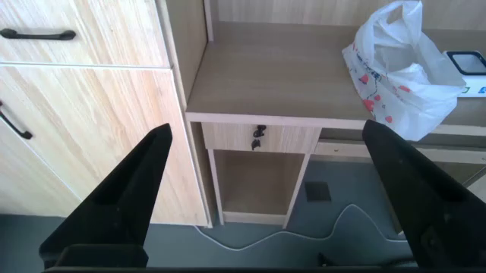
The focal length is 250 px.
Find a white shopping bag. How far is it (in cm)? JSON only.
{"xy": [407, 80], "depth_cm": 47.7}
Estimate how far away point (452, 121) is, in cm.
55.6
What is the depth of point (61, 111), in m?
0.557
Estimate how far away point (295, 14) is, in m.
0.799
